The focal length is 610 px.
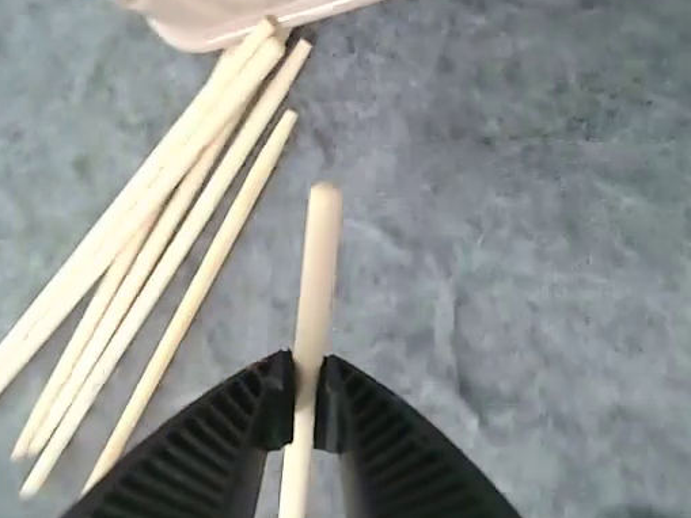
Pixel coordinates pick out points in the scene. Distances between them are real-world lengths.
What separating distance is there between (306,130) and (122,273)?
81 millimetres

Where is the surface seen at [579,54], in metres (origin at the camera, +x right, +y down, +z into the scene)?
(0.061, -0.054, 0.163)

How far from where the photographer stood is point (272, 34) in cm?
17.9

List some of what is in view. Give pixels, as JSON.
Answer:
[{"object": "chopstick", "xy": [321, 262]}]

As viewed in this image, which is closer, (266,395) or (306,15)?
(266,395)

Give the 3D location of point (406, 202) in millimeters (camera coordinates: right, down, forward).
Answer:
(18, -17, 181)

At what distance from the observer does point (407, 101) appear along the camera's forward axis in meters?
0.177

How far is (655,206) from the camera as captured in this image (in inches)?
6.43

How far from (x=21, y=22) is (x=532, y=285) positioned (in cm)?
18.9

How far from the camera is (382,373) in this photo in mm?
190

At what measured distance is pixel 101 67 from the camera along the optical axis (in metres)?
0.204

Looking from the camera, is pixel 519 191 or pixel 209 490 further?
pixel 519 191

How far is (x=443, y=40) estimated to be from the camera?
0.563 ft

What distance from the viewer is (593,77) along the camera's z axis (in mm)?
163

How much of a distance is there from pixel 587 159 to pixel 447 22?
5.3cm

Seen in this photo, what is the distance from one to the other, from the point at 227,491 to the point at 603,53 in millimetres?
141

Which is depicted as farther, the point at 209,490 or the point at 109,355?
the point at 109,355

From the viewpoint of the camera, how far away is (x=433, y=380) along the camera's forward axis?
18.6cm
